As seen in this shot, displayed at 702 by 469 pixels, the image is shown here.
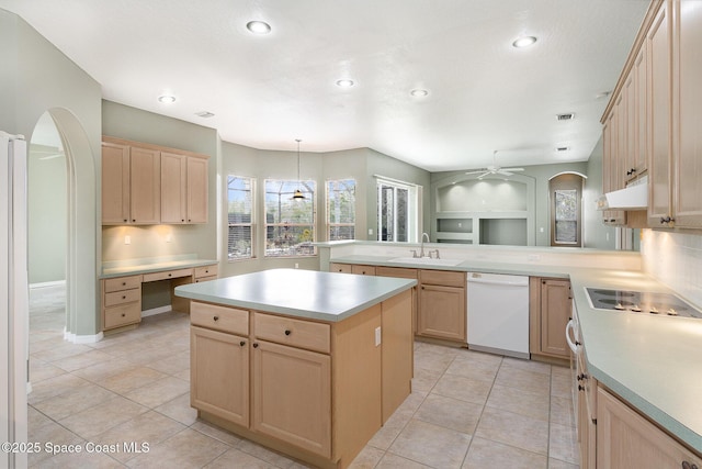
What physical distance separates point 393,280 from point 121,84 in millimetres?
3662

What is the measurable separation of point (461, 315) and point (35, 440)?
11.7 ft

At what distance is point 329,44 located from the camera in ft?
9.77

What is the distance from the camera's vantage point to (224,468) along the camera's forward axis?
2004 mm

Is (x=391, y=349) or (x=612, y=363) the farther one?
(x=391, y=349)

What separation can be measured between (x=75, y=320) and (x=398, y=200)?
679cm

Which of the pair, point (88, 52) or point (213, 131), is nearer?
point (88, 52)

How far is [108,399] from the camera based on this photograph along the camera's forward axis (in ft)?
9.14

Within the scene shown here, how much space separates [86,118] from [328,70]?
104 inches

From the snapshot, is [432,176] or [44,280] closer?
[44,280]

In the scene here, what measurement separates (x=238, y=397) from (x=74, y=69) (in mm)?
3572

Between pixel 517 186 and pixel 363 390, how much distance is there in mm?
9033

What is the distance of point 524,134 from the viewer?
5.96 metres

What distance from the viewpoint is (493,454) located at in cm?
213

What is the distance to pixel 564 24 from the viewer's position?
265cm

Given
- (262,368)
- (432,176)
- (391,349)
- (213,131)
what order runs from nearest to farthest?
(262,368) → (391,349) → (213,131) → (432,176)

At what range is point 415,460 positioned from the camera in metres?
2.06

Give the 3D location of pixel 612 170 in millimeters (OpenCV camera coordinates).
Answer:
(2148, -522, 2920)

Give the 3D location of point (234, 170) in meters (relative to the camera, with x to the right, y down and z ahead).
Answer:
(-2.23, -1.21, 6.77)

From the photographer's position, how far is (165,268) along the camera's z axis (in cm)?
471

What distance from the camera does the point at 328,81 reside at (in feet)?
12.3

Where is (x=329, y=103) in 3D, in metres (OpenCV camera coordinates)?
(-0.27, -1.63, 4.45)

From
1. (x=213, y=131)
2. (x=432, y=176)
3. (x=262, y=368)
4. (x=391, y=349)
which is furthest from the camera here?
(x=432, y=176)
